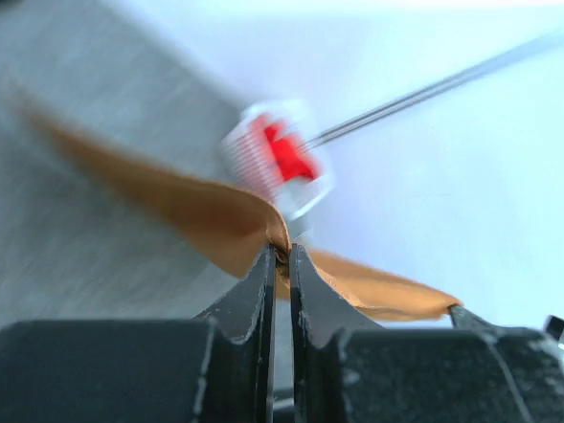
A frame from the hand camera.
What's the length of the vector from the point at (8, 114) to the point at (28, 187)? Measure in metres. Reply in plain English.
Looks like 0.094 m.
How far does the camera sit from the point at (28, 187)? Measure in metres. Reply in plain English.
The point at (28, 187) sits about 0.452 m away.
Need the camera-distance difference: the point at (8, 114) minus the point at (276, 256). Measure in metres. Reply in plain English.
It's 0.327 m deeper.
What distance separates the point at (210, 51) from the camera? Measure in metres. Reply in plain English.
Roughly 0.853 m from the viewpoint.
I want to know how far the point at (379, 243) is from the camera. Measure in metres. Reply in plain English.
The camera is 1.004 m from the point at (379, 243).
